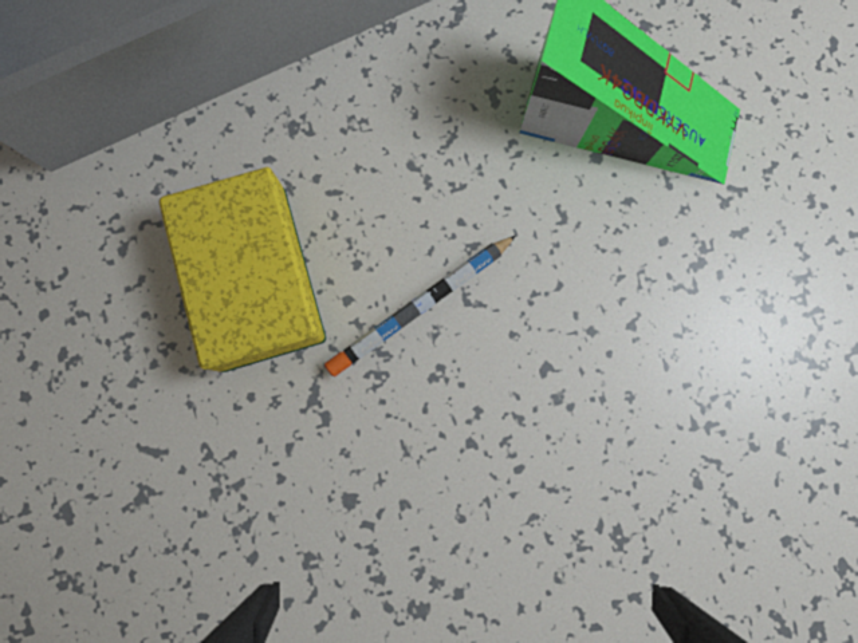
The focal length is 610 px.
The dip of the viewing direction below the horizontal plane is 82°.
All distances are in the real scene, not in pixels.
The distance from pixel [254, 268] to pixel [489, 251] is 4.7 inches.
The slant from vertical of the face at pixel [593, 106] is 0°.
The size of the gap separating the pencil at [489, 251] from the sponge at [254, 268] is 0.4 inches.
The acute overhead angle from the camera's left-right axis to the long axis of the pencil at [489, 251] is 36°.
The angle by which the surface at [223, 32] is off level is 90°.
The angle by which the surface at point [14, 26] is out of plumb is 90°.
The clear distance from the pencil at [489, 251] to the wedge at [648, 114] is 2.3 inches.
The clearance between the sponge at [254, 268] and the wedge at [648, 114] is 5.1 inches.
